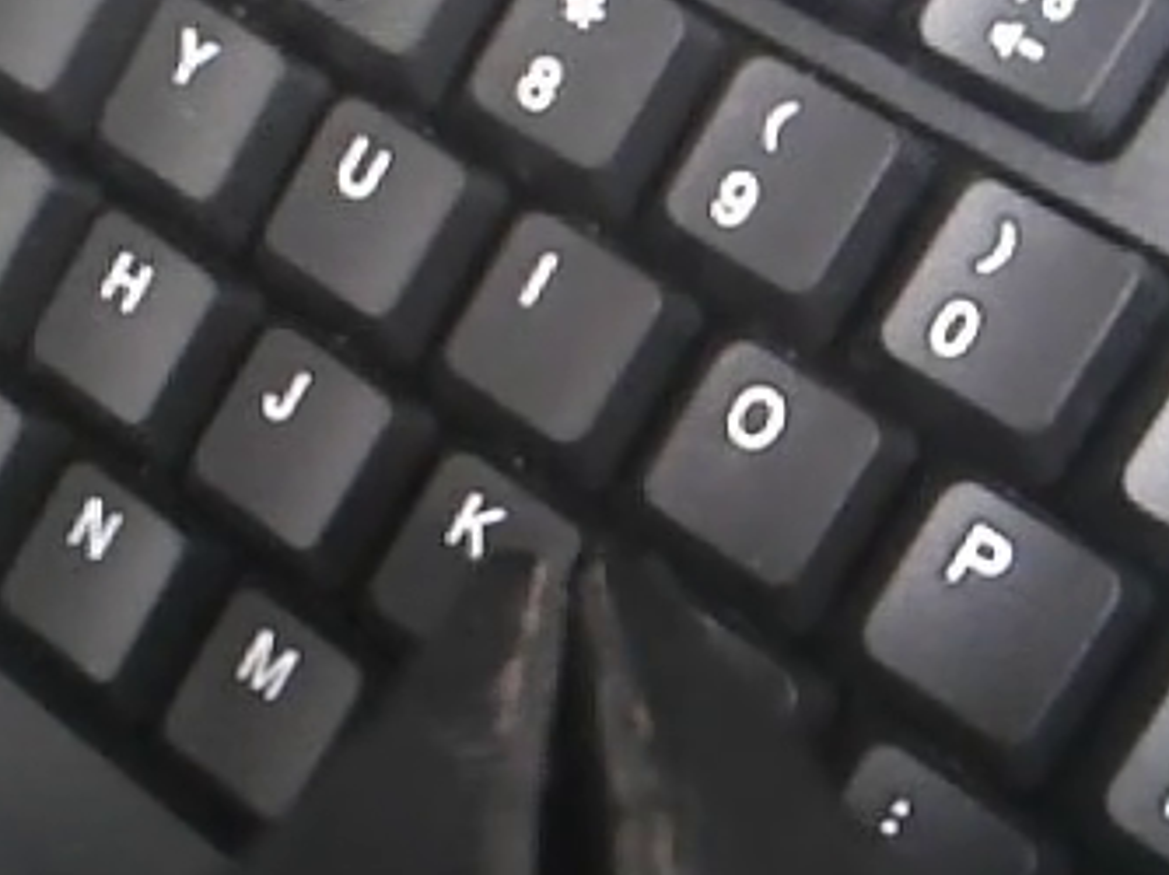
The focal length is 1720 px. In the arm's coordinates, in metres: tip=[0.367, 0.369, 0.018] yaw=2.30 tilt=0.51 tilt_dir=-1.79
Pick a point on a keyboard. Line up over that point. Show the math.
Keyboard: pixel (180, 92)
Spot straight below the gripper: (610, 740)
Offset right in the image ≈ -0.039 m
Offset up in the image ≈ 0.051 m
Image right, in the arm's axes = (cos(yaw), sin(yaw)) = (cos(2.30), sin(2.30)) = (-0.666, 0.746)
Image up, in the arm's axes = (-sin(yaw), cos(yaw)) = (-0.746, -0.666)
Move = offset right × image right + offset up × image up = -0.039 × (-0.666, 0.746) + 0.051 × (-0.746, -0.666) = (-0.012, -0.063) m
Goal = tip + move = (0.367, 0.369) + (-0.012, -0.063) = (0.355, 0.306) m
Distance to move = √((-0.012)² + (-0.063)²) = 0.064 m
Lined up before moving (within 0.02 m)? 0.064 ≥ 0.02, so no
